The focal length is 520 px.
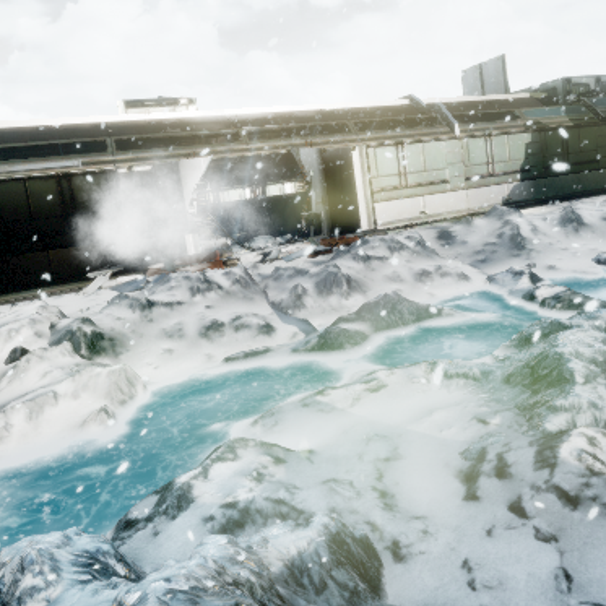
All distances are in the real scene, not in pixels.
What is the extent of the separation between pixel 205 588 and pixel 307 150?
1322cm

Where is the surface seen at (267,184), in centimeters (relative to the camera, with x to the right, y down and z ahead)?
(-153, -547, 2351)

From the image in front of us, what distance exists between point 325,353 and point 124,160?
8855mm

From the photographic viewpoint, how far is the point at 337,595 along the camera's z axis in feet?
11.2

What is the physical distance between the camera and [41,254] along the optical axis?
1368 cm

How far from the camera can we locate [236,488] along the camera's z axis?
4.79 meters

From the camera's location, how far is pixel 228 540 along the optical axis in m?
3.47

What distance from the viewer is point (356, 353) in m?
8.56

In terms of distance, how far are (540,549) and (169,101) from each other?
19.3 m

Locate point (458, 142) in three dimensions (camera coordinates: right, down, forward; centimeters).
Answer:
(536, -554, 1677)

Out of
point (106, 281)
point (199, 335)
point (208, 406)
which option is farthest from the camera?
point (106, 281)

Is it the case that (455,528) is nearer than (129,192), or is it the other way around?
(455,528)

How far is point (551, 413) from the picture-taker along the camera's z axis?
16.3ft

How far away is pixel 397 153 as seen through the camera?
16.1 m

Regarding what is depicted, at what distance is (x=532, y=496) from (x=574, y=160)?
18.3 m

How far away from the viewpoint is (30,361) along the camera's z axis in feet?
28.1

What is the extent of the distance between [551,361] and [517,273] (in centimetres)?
594

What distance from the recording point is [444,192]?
16898 millimetres

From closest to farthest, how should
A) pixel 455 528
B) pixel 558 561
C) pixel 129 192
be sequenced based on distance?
1. pixel 558 561
2. pixel 455 528
3. pixel 129 192

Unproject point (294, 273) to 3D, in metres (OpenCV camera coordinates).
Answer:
(-0.13, -0.71, 11.82)

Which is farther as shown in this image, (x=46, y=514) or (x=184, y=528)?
(x=46, y=514)

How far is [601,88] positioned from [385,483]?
76.3ft

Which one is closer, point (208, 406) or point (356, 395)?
point (356, 395)
